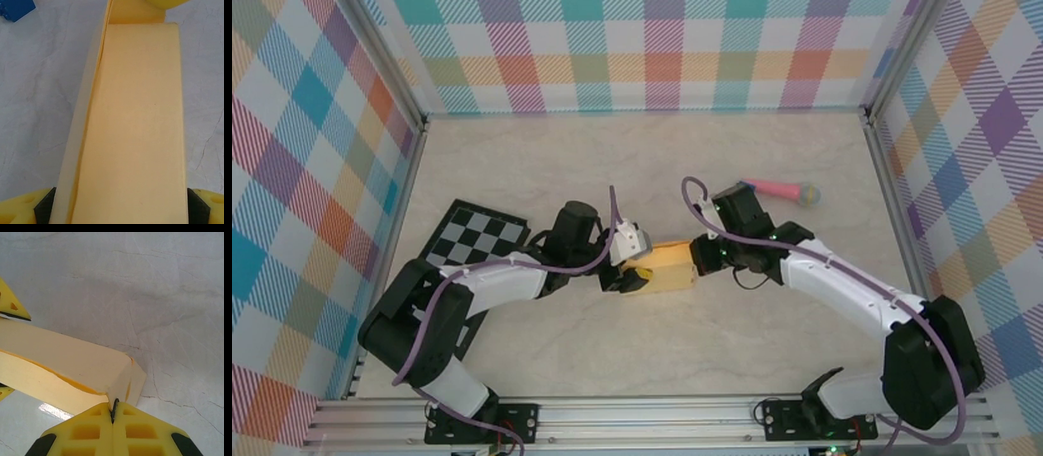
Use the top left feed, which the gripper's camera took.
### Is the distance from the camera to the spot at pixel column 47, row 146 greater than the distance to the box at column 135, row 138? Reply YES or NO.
YES

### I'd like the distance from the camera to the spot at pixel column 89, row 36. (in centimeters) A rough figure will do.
27 cm

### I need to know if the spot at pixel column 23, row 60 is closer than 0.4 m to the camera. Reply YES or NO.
YES

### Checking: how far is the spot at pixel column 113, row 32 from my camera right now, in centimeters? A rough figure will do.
11 cm

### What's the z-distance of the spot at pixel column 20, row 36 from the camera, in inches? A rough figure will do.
11 in

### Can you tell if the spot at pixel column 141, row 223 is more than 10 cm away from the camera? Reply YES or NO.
NO

